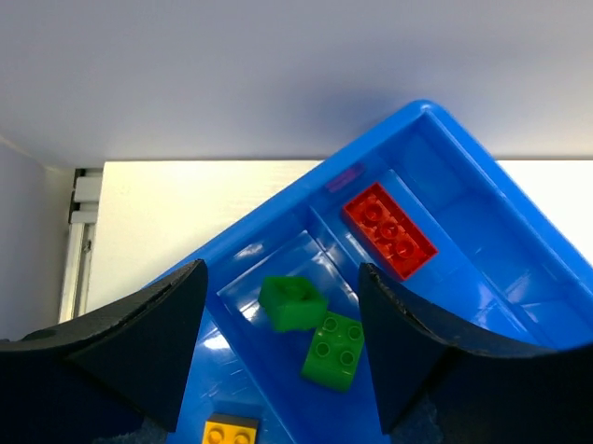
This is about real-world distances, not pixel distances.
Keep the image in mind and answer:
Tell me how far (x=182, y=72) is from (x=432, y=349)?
183mm

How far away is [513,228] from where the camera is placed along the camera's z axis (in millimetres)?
201

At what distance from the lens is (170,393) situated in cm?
10.9

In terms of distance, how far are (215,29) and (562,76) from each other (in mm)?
184

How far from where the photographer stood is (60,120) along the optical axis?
0.24 m

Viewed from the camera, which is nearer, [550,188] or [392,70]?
[392,70]

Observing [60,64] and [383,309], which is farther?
[60,64]

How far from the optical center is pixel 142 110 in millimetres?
227

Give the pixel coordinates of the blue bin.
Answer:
(447, 140)

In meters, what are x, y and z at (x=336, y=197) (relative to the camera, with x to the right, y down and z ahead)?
(0.026, -0.016, 0.238)

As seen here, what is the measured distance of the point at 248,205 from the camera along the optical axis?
0.917 ft

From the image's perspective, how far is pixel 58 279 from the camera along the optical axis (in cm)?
30.3

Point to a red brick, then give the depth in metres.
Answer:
[390,230], 0.250 metres

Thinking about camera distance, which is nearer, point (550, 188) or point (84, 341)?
point (84, 341)

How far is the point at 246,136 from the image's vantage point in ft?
0.85

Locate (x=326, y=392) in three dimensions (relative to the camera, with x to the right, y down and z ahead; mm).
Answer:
(20, 114, 242)

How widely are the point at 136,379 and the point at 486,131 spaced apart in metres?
0.26

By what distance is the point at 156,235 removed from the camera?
274 millimetres

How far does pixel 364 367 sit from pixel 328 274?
0.220 feet
